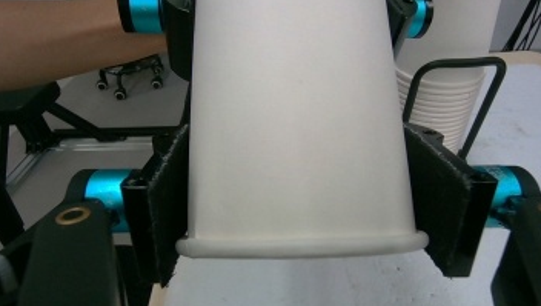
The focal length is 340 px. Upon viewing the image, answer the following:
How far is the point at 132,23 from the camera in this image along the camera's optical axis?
0.117 meters

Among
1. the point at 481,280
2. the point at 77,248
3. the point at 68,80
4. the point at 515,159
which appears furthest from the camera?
the point at 68,80

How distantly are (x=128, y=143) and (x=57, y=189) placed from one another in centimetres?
36.4

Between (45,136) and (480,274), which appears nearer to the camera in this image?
(480,274)

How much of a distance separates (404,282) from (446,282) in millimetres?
30

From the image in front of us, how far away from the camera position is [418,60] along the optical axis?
0.267 m

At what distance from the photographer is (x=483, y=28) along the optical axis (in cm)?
24.5

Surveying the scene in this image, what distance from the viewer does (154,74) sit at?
2128 millimetres

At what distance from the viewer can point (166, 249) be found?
0.080 m

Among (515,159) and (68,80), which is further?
(68,80)

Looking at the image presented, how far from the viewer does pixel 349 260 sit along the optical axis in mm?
262

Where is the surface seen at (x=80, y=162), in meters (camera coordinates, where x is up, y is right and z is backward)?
(-0.042, -0.856, -1.491)

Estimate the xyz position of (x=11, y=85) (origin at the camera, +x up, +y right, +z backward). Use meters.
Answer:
(0.058, -0.222, -0.284)

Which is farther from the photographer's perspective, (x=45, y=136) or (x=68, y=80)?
(x=68, y=80)

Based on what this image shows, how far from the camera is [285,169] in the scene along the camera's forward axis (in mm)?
75

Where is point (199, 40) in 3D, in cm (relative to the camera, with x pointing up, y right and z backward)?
(2.8, -1.8, -8.4)

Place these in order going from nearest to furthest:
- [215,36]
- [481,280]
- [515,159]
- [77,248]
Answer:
[77,248], [215,36], [481,280], [515,159]

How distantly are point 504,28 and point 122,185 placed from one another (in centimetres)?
218.6

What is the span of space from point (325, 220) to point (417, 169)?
34 mm

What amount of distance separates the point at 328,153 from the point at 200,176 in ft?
0.099

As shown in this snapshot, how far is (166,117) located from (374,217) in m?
1.800

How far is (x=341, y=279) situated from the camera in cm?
24.9

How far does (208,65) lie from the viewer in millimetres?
82
